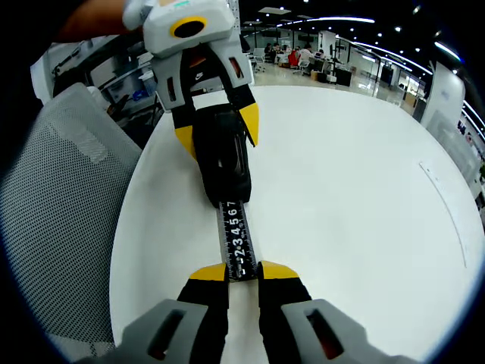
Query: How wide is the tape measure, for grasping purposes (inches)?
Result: 1.0 inches
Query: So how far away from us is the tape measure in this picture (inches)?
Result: 4.5 inches
